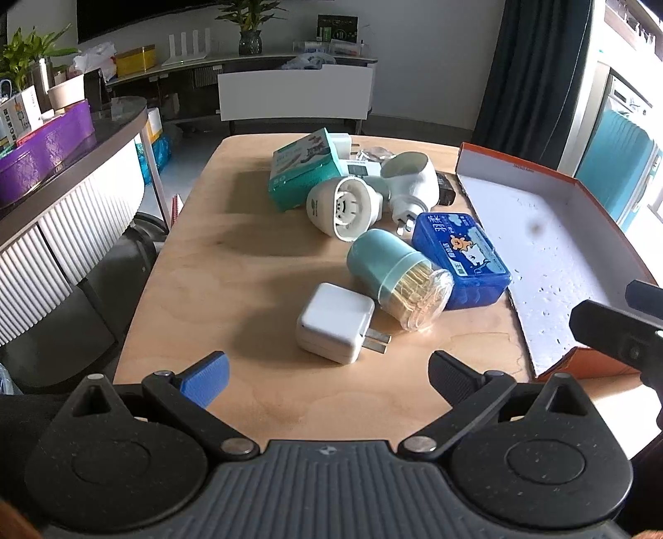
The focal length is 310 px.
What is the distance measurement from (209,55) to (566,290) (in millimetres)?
1486

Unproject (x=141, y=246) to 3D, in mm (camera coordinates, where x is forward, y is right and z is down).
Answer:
(727, -515, -107)

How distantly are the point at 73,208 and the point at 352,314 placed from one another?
434 millimetres

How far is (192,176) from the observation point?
1.021 m

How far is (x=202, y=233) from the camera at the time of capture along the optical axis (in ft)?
0.829

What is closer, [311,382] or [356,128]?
[311,382]

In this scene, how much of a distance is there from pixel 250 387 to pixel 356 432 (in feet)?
0.211

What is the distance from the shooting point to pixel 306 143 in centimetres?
29.3

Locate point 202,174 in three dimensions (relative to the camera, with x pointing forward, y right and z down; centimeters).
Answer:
(32.8, -15.1, -13.1)

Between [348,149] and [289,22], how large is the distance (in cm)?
122.9

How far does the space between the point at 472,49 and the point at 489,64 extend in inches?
4.79

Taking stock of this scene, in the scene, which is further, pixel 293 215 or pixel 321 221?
pixel 293 215

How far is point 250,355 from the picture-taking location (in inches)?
7.04

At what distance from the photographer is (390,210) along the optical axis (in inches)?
10.75

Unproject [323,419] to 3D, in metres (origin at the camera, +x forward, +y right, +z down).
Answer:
(0.157, -0.004, 0.072)

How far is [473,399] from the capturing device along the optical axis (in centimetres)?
7.8

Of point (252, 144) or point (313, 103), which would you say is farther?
point (313, 103)

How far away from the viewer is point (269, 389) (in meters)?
0.166

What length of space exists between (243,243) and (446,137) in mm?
1571

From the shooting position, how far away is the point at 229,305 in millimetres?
203

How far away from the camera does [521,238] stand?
28.5 cm

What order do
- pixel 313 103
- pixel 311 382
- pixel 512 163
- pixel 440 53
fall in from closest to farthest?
pixel 311 382 → pixel 512 163 → pixel 313 103 → pixel 440 53

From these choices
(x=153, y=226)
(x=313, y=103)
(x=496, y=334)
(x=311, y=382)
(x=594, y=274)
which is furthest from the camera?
(x=313, y=103)
